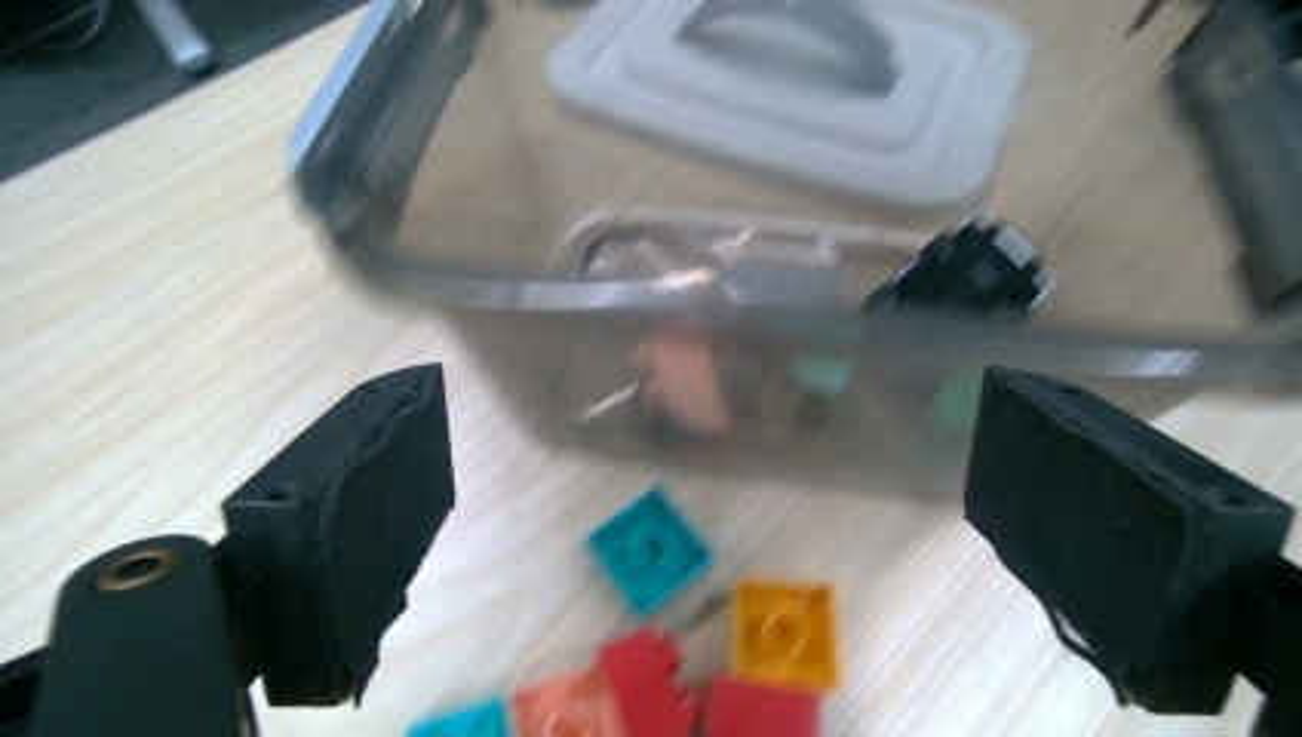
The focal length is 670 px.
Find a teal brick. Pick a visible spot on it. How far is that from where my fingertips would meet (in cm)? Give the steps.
Where the fingertips would meet: at (707, 413), depth ≈ 11.4 cm
Teal brick: at (649, 548), depth ≈ 22.7 cm
Ahead = object depth - fingertip depth = 22.7 - 11.4 = 11.3 cm
Right of the fingertips ≈ -1.0 cm
Down from the fingertips ≈ 5.3 cm
Total distance = sqrt(ahead^2 + right^2 + down^2) = sqrt(11.3^2 + (-1.0)^2 + 5.3^2) = 12.5 cm
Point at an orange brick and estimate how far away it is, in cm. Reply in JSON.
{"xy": [784, 634], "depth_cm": 21.0}
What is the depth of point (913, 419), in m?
0.19
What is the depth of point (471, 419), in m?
0.27
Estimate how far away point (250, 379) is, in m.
0.29
